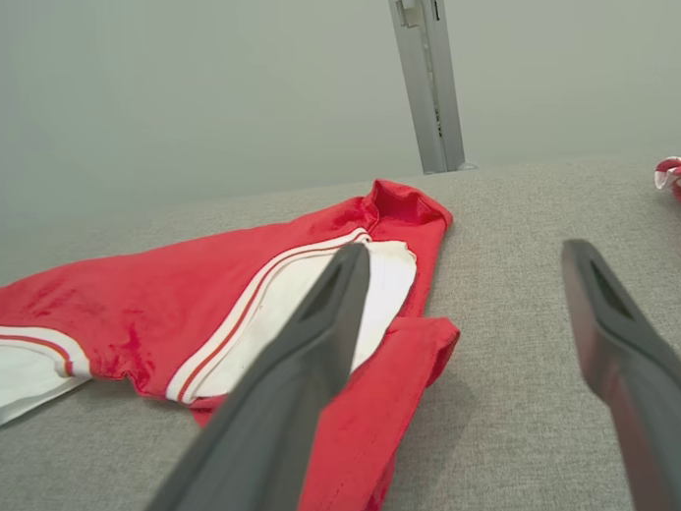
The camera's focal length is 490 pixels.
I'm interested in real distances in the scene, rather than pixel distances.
the spot at (164,301) / the spot at (83,433) distance: 82 millimeters
dist the spot at (496,158) to the spot at (414,359): 485 millimeters
the spot at (83,433) observed depth: 296 millimeters
the spot at (414,359) observed depth: 232 millimeters
the spot at (209,36) range from camera: 673 millimeters
camera-to-spot at (496,158) distance: 643 millimeters
closest between the spot at (472,451) and the spot at (27,163): the spot at (472,451)
sensor-to-spot at (164,301) distance: 336 millimeters
